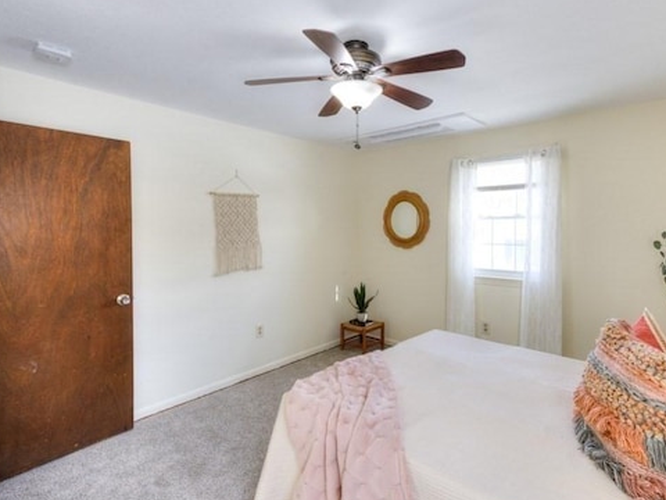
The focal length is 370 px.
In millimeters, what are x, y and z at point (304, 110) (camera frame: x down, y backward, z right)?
(-1127, -3075, -218)

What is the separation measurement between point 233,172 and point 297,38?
1780 mm

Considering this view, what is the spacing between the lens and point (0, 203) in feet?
7.47

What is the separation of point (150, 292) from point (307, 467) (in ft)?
6.79

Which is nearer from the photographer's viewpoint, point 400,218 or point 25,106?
point 25,106

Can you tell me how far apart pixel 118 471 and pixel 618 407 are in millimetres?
2605

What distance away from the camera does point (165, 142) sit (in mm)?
3095

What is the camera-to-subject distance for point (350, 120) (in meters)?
3.31

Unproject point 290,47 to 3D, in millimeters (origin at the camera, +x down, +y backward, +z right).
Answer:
(-1067, -2023, -216)

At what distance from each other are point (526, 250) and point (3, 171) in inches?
149

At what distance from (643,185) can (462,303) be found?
1794mm

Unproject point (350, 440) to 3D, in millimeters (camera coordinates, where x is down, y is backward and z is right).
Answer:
(758, -1459, 73)

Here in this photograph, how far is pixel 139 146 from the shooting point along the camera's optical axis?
2957 mm

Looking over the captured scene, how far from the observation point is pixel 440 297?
13.1ft

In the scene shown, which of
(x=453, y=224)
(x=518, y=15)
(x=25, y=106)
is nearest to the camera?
(x=518, y=15)

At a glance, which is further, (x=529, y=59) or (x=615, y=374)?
(x=529, y=59)

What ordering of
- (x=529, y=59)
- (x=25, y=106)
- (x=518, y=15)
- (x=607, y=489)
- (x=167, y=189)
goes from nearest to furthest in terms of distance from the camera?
1. (x=607, y=489)
2. (x=518, y=15)
3. (x=529, y=59)
4. (x=25, y=106)
5. (x=167, y=189)

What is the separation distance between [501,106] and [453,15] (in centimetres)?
143

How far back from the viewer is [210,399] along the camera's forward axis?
127 inches

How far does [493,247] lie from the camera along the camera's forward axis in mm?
3616

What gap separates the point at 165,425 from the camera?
2813 mm

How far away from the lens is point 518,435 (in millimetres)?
1415

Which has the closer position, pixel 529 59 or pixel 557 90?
pixel 529 59
